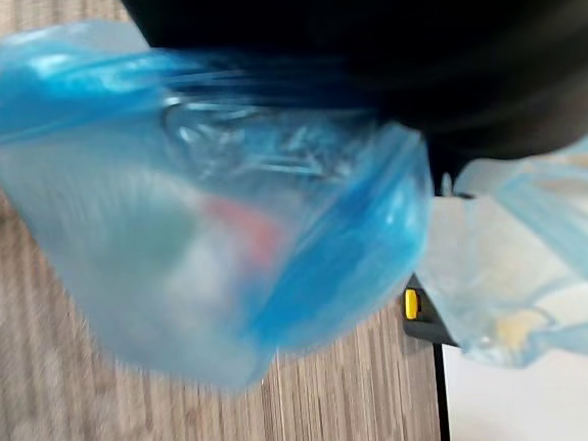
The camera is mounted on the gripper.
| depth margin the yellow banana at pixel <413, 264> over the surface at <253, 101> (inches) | No yellow banana in view. |
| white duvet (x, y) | Not visible. |
